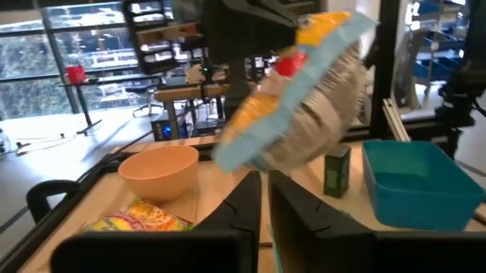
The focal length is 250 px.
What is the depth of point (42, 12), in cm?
390.8
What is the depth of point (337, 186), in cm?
42.4
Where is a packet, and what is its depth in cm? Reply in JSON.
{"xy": [291, 120], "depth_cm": 14.1}
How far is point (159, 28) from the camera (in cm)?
19.3
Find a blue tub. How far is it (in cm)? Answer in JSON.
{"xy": [426, 196], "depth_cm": 31.9}
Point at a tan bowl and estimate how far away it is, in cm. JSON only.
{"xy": [164, 164], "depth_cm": 53.9}
